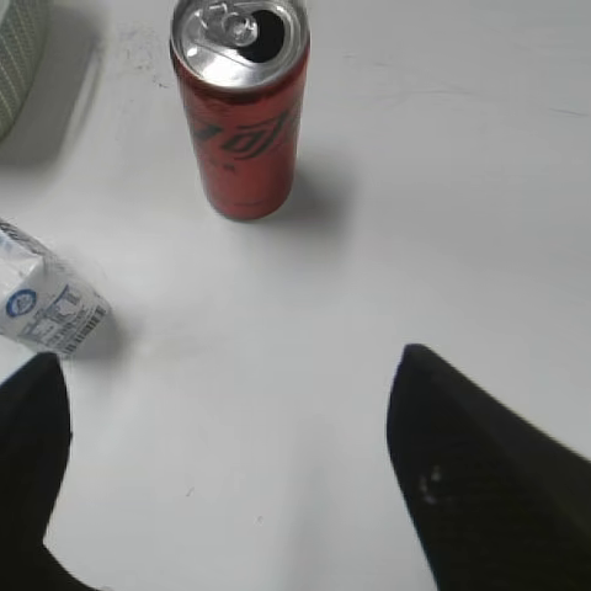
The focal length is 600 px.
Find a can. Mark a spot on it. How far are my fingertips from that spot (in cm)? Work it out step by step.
Where the fingertips would meet: pixel (230, 399), depth ≈ 12.1 cm
Can: pixel (240, 52), depth ≈ 23.2 cm
Forward = object depth − fingertip depth = 23.2 − 12.1 = 11.1 cm
Right of the fingertips ≈ 0.3 cm
Down from the fingertips ≈ -11.0 cm
Total distance = √(forward² + right² + down²) = √(11.1² + 0.3² + (-11.0)²) = 15.6 cm
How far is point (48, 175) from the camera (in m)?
0.37
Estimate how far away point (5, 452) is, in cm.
8.9
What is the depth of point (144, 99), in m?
0.39
